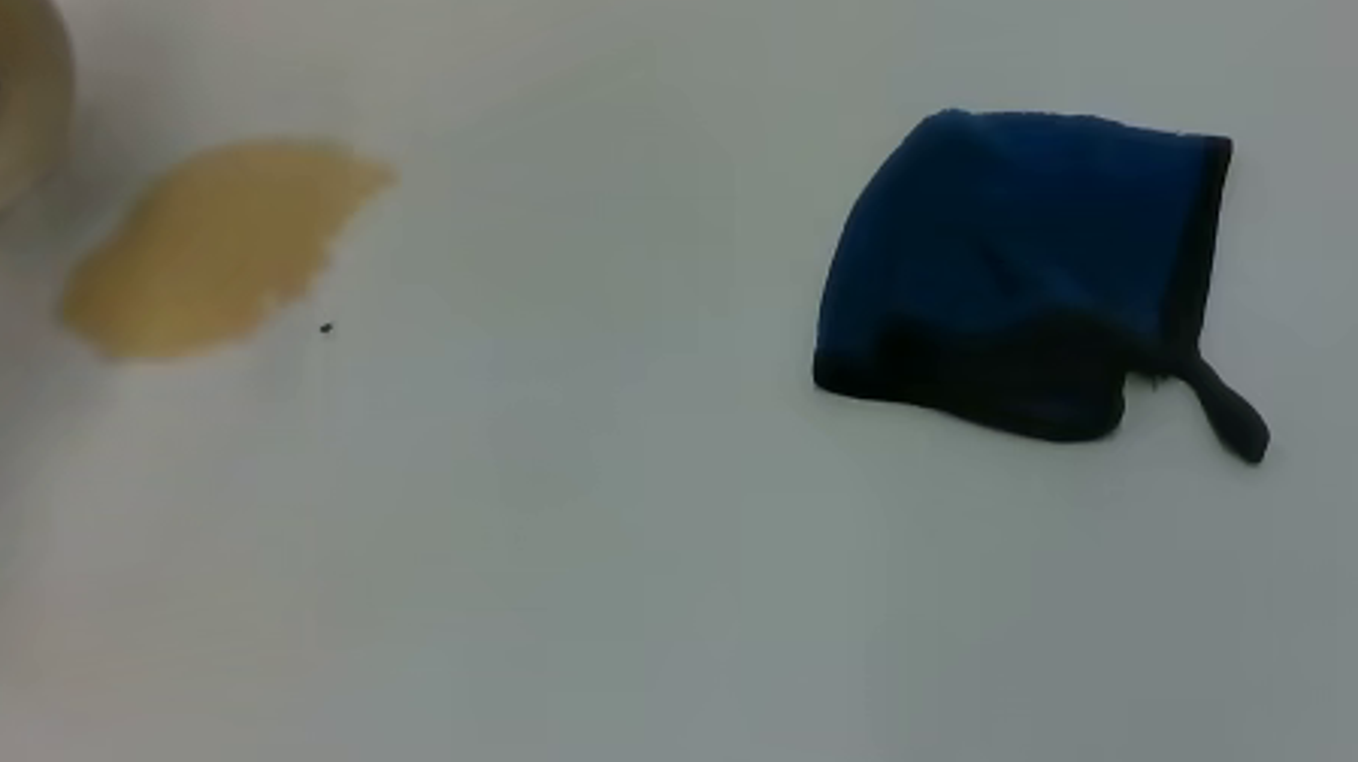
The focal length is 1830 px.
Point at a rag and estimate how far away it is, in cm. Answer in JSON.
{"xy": [1017, 273], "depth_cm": 60.2}
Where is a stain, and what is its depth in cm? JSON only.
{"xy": [219, 249], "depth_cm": 61.5}
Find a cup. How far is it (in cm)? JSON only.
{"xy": [28, 74], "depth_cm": 58.3}
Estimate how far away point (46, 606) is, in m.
0.541
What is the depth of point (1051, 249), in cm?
61.0
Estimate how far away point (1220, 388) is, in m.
0.582
